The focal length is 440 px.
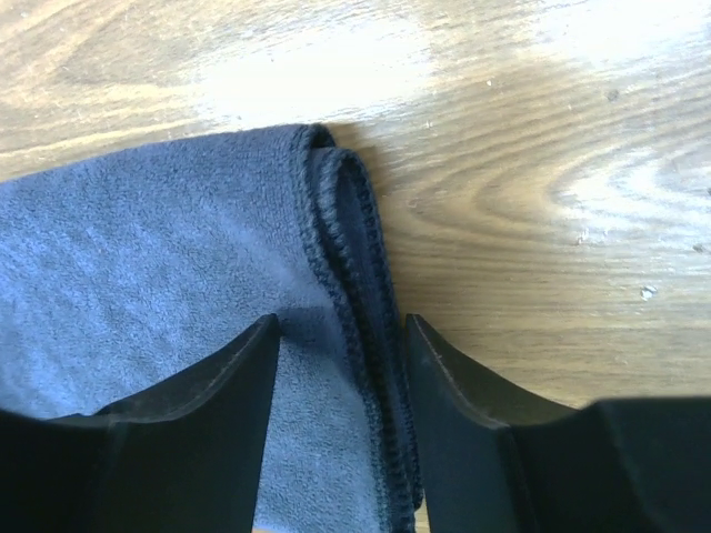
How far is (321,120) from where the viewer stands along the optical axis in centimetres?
13.7

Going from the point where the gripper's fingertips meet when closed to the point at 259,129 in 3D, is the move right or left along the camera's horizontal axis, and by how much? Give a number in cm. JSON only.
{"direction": "left", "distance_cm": 2.5}

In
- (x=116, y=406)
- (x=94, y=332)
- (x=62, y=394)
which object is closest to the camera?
(x=116, y=406)

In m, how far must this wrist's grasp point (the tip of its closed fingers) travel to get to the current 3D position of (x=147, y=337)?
0.08

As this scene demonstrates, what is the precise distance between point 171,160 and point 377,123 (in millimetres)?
67

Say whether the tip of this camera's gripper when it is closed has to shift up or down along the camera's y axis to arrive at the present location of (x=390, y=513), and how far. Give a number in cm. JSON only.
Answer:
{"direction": "down", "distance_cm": 6.6}

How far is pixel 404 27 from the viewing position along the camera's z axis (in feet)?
0.39

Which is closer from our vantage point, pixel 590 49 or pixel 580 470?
pixel 580 470

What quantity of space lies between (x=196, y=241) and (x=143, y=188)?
0.080ft

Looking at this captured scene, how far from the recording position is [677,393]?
13.1 cm

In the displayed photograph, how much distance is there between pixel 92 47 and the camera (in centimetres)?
15.3

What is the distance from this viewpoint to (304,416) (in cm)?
15.9

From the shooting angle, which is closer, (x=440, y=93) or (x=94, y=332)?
(x=440, y=93)

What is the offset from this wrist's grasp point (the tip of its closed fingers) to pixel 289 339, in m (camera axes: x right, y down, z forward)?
(-0.018, 0.004, 0.000)

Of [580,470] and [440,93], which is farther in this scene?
[440,93]

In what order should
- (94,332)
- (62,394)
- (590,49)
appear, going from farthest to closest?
(62,394) → (94,332) → (590,49)

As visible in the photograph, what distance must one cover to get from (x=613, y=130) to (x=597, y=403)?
10.2 cm

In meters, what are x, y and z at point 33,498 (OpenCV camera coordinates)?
(-0.032, 0.023, 0.043)

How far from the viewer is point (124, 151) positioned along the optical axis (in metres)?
0.15

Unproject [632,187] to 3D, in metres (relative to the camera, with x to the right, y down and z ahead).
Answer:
(0.074, -0.022, 0.116)

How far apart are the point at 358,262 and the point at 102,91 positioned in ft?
0.38

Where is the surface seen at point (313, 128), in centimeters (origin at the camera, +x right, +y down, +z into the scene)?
(-1.3, -4.0, 12.5)

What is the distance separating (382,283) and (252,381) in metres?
0.05

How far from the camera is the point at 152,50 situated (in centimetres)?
14.6

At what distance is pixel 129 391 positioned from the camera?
0.630 ft

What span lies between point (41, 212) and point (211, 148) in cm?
8.3

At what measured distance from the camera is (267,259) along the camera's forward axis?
5.45 inches
